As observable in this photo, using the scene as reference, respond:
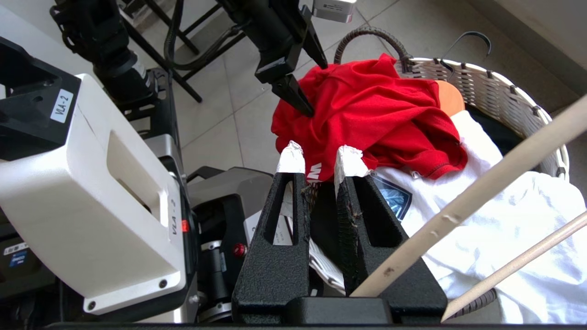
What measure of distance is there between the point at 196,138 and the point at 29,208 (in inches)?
43.39

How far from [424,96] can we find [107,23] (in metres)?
0.562

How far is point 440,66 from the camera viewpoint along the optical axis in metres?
0.440

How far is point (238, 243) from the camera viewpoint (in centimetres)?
61.2

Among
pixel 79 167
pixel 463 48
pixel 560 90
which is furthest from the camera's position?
pixel 463 48

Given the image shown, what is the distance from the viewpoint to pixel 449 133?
35.3cm

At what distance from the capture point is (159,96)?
716 mm

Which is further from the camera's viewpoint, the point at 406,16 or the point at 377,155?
the point at 406,16

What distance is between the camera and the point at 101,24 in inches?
20.98

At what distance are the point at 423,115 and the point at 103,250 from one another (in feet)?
1.311

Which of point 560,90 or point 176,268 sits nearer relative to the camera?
point 176,268

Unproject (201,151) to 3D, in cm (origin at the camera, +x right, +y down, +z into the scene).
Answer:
(-40.3, -6.2, 126.3)

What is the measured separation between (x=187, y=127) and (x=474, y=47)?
3.832 feet

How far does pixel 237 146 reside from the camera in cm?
115.5

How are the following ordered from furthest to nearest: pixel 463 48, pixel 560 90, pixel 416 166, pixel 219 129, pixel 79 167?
1. pixel 219 129
2. pixel 463 48
3. pixel 560 90
4. pixel 416 166
5. pixel 79 167

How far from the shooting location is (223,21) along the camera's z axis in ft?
5.247

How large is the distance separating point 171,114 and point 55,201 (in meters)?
0.450

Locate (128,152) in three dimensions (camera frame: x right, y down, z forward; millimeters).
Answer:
(-204, -16, 360)

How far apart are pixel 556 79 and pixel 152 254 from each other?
33.56 inches

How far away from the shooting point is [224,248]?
0.634m

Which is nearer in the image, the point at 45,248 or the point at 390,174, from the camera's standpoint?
the point at 45,248

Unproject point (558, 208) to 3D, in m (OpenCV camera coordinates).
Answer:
(0.244, 0.040, 0.273)

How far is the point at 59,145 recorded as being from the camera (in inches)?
9.44
